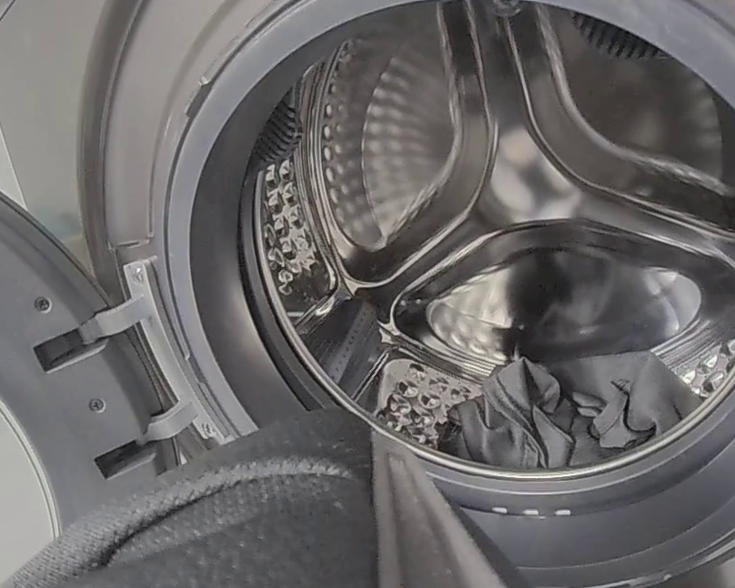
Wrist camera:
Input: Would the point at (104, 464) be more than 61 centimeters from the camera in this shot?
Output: No
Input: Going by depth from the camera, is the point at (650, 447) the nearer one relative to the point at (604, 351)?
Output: Yes
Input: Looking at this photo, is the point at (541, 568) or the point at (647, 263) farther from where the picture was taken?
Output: The point at (647, 263)
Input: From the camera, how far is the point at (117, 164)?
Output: 24.8 centimeters
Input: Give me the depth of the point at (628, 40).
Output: 13.1 centimeters
